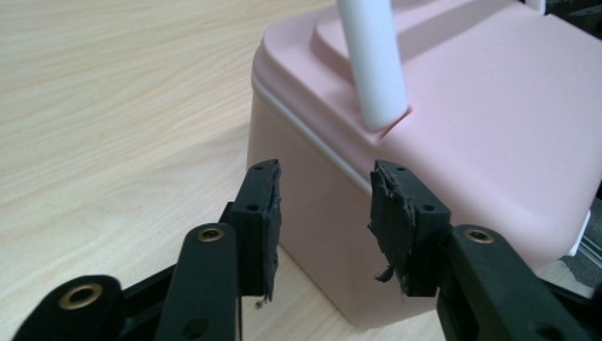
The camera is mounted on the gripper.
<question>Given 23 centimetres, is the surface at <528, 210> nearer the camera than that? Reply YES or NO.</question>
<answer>YES.</answer>
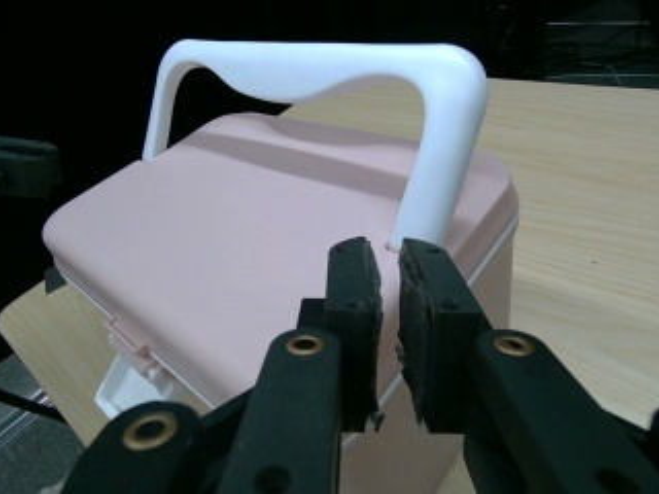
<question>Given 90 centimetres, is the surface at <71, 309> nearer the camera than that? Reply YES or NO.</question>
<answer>YES.</answer>
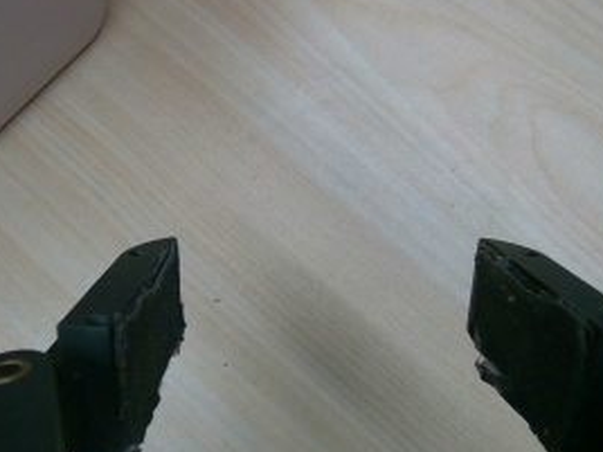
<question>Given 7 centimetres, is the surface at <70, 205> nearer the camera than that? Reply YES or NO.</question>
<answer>NO.</answer>
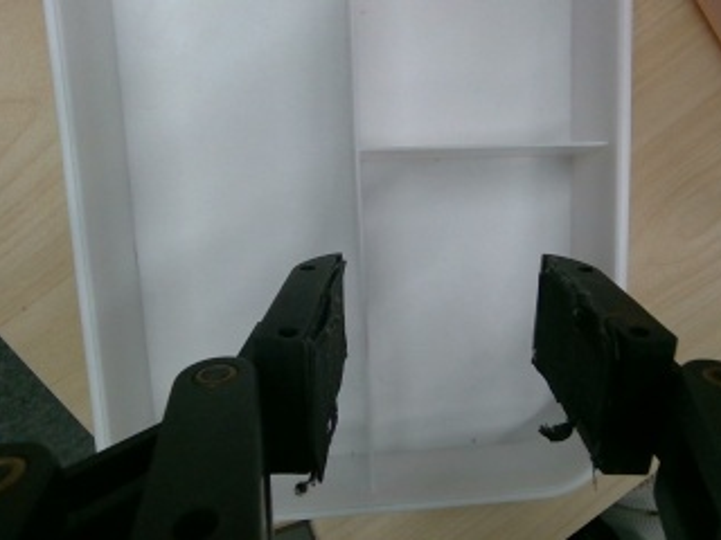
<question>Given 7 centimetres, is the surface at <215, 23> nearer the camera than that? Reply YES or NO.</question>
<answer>NO.</answer>
